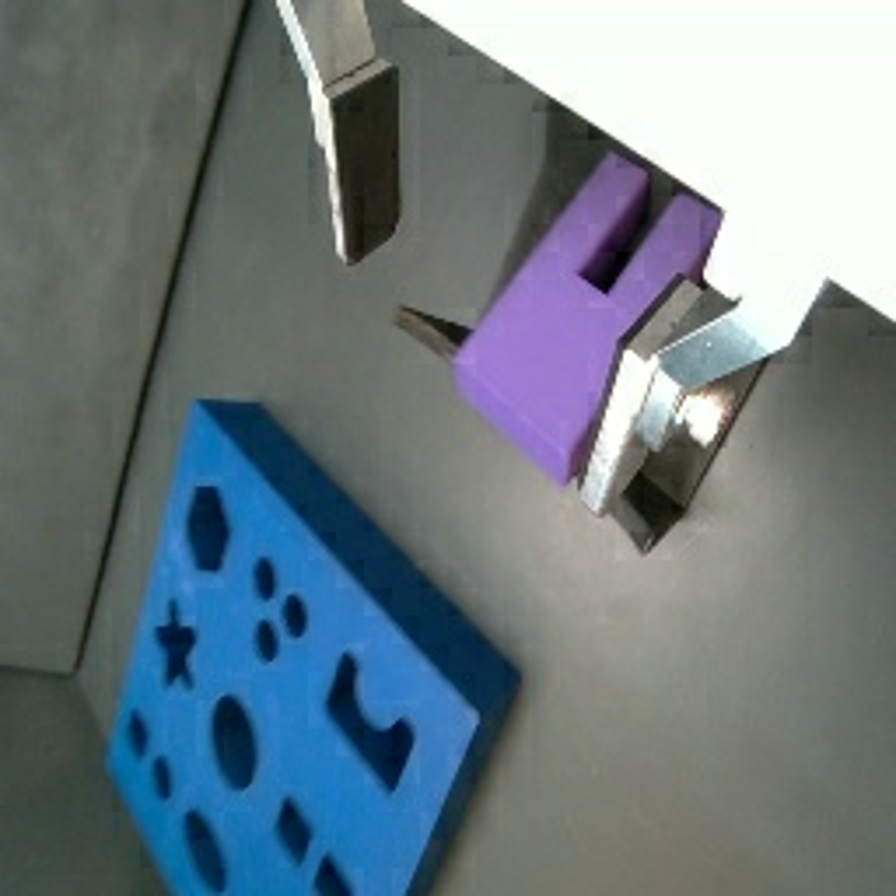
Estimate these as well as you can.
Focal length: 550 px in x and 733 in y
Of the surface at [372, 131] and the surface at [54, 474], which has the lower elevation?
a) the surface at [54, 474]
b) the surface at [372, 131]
a
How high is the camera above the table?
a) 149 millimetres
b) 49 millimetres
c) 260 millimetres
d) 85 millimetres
c
